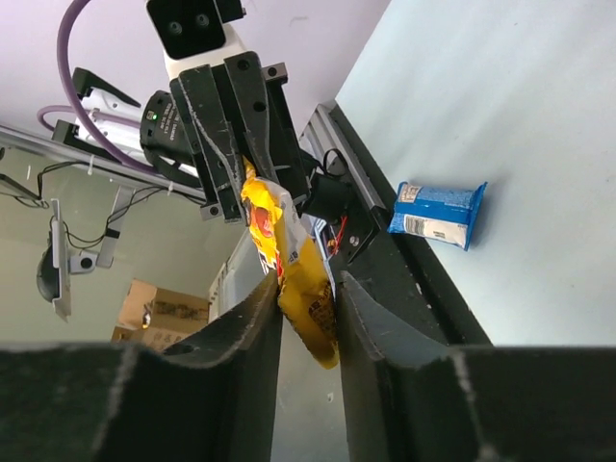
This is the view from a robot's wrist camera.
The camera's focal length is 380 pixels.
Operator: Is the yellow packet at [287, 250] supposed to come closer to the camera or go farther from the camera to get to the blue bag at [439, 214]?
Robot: farther
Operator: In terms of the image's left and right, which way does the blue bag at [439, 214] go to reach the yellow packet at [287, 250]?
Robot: left
